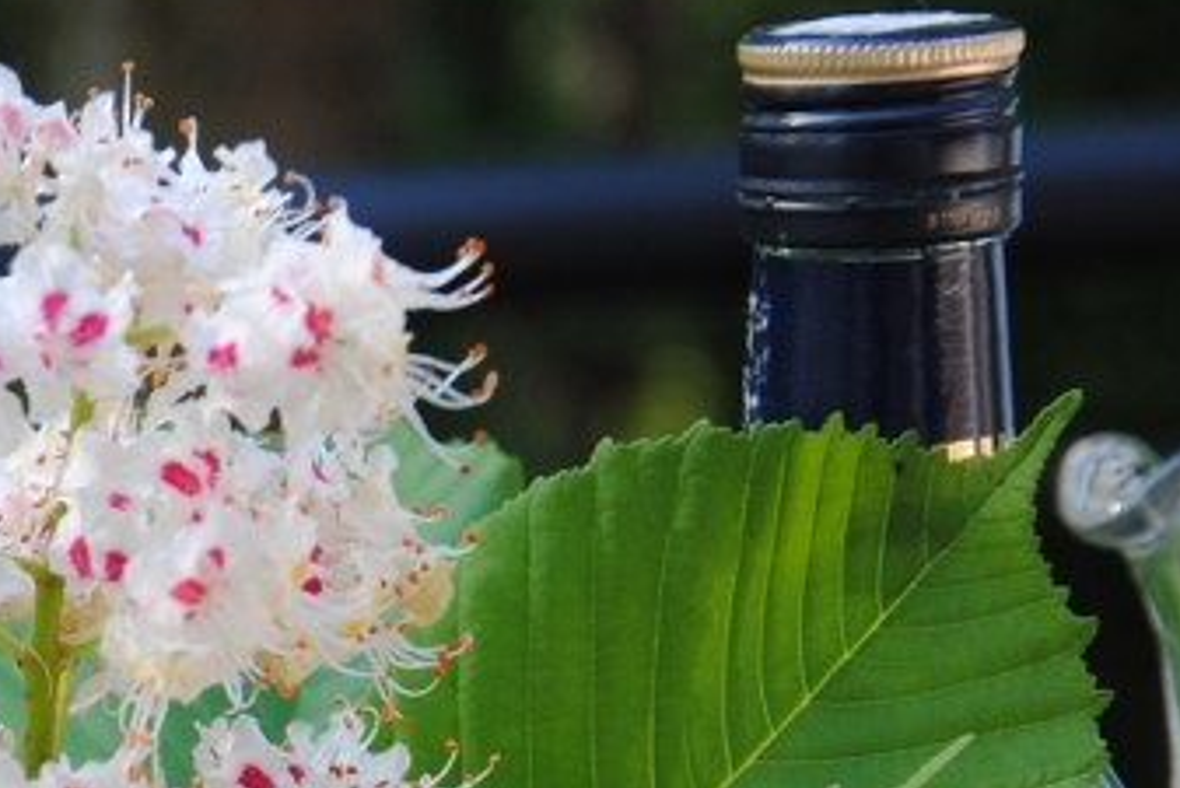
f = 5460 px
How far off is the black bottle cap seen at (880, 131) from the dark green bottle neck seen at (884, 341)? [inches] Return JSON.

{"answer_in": 1.3}

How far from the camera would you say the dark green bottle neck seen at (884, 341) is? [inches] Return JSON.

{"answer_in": 24.4}

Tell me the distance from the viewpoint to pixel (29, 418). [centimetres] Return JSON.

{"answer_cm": 54.8}

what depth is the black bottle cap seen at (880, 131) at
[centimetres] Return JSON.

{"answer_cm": 59.3}

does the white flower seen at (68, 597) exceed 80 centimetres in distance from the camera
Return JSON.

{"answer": false}

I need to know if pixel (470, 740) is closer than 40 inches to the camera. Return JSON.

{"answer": true}

